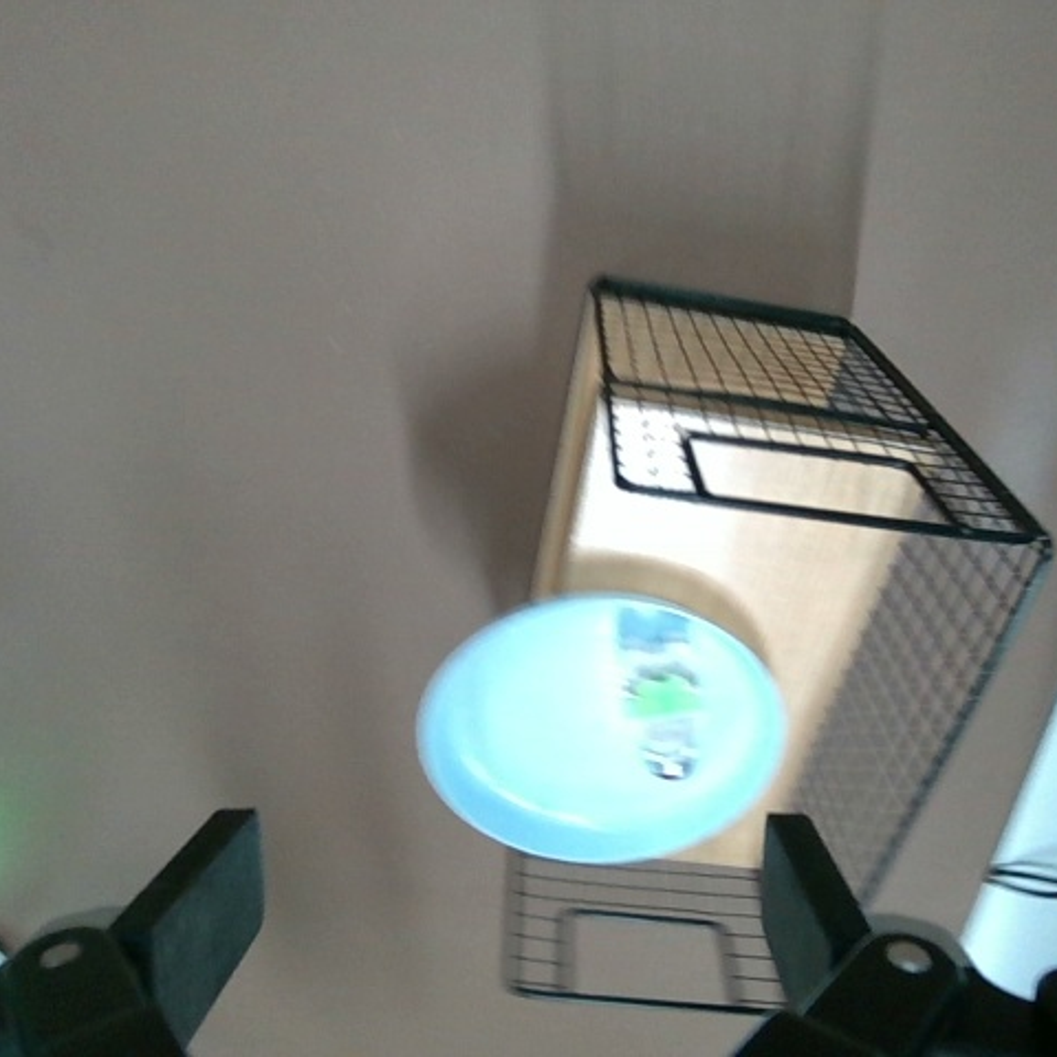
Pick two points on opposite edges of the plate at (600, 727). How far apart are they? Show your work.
True size: about 18.7 cm
Edge pixels: (419, 728), (785, 728)
Size in pixels = 785 - 419 = 366 px
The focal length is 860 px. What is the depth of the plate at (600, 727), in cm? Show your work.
Distance from the camera = focal length * true size / size in pixels = 860 * 18.7 / 366 = 43.9 cm
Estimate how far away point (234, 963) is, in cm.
14.1
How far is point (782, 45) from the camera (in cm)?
43.3
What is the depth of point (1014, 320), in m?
0.51
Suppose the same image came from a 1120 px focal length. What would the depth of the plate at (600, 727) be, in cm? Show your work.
Distance from the camera = focal length * true size / size in pixels = 1120 * 18.7 / 366 = 57.2 cm
